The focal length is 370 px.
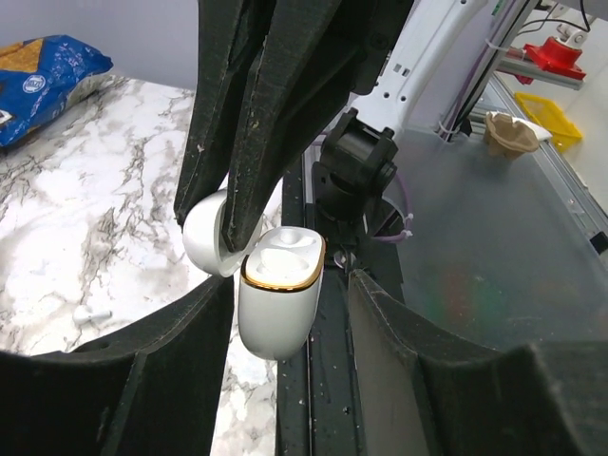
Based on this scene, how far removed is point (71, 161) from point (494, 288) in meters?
0.592

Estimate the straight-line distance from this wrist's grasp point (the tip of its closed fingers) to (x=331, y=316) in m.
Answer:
0.286

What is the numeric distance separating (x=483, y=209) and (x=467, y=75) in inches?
9.99

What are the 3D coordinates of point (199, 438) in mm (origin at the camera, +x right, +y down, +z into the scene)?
(-29, 57, 102)

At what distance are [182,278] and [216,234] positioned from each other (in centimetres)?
33.2

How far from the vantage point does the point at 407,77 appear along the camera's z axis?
0.395 m

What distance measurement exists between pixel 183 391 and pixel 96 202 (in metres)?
0.429

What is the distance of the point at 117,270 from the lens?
396 millimetres

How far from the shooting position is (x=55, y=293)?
14.34 inches

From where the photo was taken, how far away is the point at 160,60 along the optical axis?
0.646m

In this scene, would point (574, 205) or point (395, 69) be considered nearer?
point (395, 69)

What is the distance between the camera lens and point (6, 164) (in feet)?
1.474

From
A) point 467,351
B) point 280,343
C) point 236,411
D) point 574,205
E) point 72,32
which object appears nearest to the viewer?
point 467,351

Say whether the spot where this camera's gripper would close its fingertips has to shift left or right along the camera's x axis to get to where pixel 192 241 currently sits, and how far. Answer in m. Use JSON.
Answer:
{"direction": "left", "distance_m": 0.025}

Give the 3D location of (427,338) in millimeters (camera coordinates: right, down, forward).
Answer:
(26, 23, 80)

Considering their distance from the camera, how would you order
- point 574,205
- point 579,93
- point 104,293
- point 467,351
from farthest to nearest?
point 579,93 → point 574,205 → point 104,293 → point 467,351

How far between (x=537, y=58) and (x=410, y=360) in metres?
1.384

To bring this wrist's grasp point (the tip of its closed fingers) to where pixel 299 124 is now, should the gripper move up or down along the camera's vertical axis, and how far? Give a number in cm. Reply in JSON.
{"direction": "up", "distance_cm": 5.6}

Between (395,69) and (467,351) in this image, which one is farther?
(395,69)

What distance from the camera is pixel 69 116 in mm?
533

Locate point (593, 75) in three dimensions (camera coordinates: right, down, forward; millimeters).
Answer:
(1737, -951, 2232)

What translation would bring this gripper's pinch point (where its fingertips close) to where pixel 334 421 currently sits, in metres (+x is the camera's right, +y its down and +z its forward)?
(0.033, 0.161, 0.202)

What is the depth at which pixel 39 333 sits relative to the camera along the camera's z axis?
33.7cm

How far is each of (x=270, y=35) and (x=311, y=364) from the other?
1.130ft

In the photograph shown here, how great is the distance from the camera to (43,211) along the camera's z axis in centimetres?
42.1

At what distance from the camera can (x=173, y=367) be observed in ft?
0.269

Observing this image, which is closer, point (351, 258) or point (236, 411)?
point (236, 411)
